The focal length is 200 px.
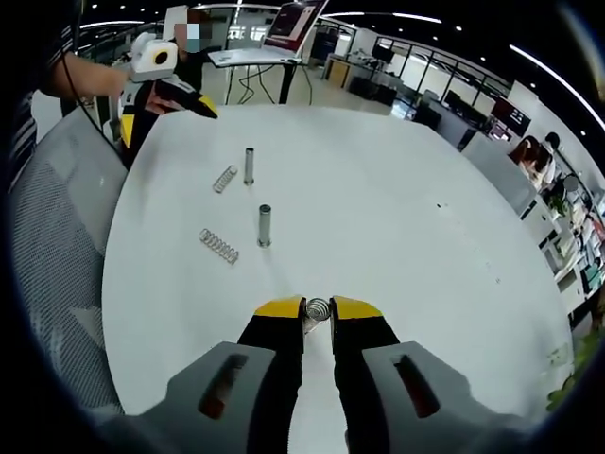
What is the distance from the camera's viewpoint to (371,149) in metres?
0.53

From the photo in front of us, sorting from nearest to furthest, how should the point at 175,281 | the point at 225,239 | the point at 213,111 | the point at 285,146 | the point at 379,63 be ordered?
the point at 175,281
the point at 225,239
the point at 213,111
the point at 285,146
the point at 379,63

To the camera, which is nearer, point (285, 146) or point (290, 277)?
point (290, 277)

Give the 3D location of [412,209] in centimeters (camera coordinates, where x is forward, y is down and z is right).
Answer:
(37.4, -2.0, 20.8)

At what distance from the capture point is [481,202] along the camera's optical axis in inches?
22.24

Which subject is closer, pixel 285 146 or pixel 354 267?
pixel 354 267

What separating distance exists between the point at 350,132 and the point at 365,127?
0.12m

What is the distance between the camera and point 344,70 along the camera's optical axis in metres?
3.57

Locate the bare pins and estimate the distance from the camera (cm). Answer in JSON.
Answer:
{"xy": [250, 165], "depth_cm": 28.1}

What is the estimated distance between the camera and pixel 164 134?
368 mm

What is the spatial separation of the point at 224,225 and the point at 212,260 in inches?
2.13

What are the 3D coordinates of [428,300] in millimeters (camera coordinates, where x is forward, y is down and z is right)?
(228, 113, 164)

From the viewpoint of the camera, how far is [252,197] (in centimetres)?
28.9

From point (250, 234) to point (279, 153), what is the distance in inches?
8.50

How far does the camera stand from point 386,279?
24.1 centimetres

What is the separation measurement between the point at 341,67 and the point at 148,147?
15.499 ft

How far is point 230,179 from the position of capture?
30.5 centimetres

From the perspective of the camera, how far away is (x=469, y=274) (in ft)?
0.93
